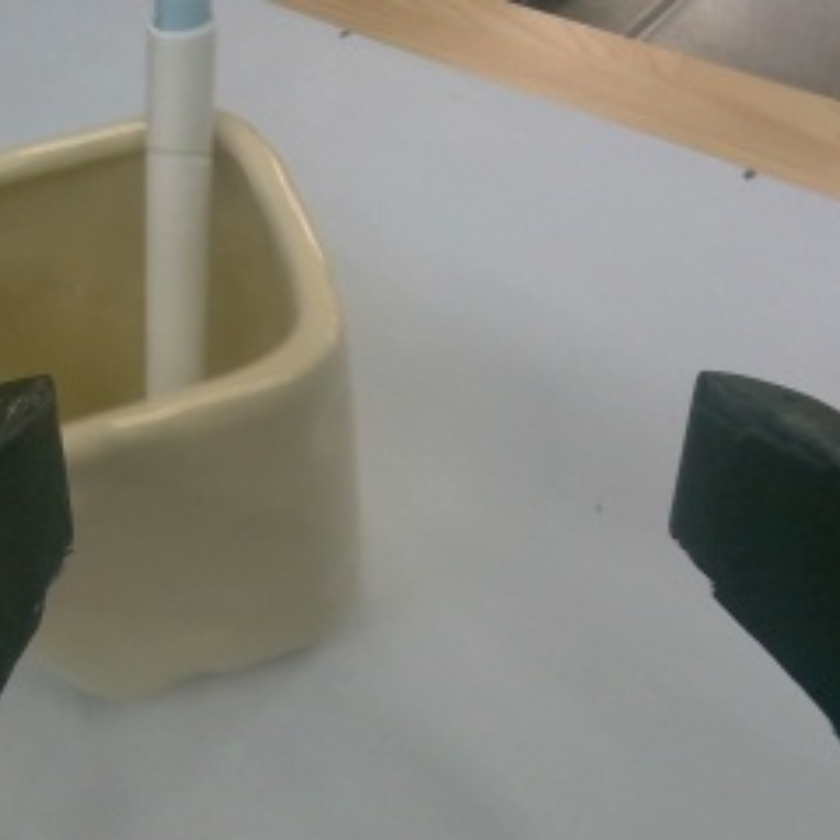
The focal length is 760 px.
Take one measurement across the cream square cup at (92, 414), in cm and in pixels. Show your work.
True size ≈ 12.7 cm
Edge pixels: (29, 149), (159, 690)
Apparent size = sqrt((159 - 29)^2 + (690 - 149)^2) = 556 px
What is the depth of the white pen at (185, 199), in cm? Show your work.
True size ≈ 1.2 cm
Edge pixels: (149, 199), (209, 199)
Apparent size = 209 - 149 = 60 px
Distance = focal length * true size / apparent size = 760 * 1.2 / 60 = 15.2 cm
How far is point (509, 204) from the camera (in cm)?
29.3
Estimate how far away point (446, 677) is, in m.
0.20
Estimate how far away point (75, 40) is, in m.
0.40
